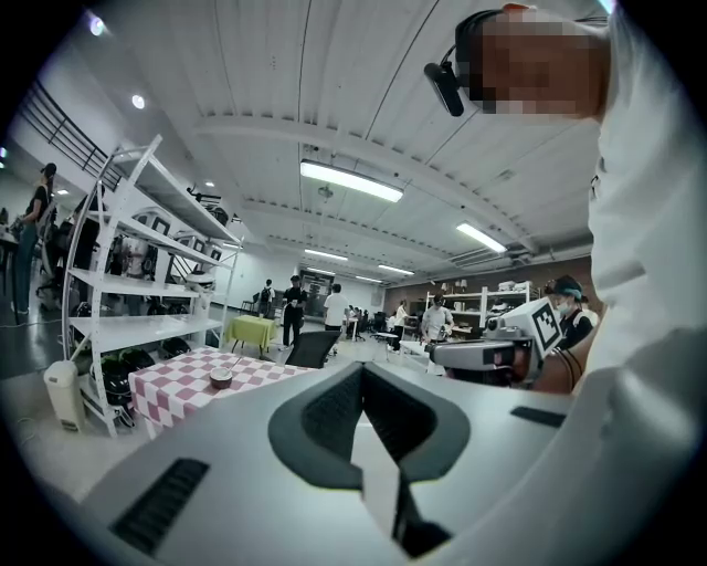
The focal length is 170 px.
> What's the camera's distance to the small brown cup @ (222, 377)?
Somewhere near 0.55 m.
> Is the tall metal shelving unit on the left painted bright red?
No, the shelving unit on the left is white.
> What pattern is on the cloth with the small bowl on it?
It has a checked pattern of reddish and white squares.
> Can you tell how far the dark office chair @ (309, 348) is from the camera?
That's 1.25 m.
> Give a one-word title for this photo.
Workshop
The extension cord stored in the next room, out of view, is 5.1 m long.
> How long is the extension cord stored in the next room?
The extension cord is 5.1 m long.
